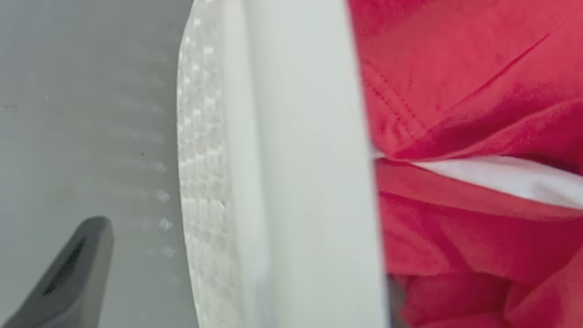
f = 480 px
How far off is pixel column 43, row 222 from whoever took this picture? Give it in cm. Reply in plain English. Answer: The range from the camera to pixel column 43, row 222 is 17.7 cm.
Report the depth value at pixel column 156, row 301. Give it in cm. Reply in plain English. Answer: Pixel column 156, row 301 sits 19.7 cm from the camera.
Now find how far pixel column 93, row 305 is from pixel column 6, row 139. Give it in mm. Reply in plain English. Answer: The 3D distance between pixel column 6, row 139 and pixel column 93, row 305 comes to 120 mm.
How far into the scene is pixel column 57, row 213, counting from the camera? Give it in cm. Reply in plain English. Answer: In this image, the depth of pixel column 57, row 213 is roughly 18.0 cm.
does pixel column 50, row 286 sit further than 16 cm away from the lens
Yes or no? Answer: no
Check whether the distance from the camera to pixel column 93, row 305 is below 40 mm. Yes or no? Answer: no
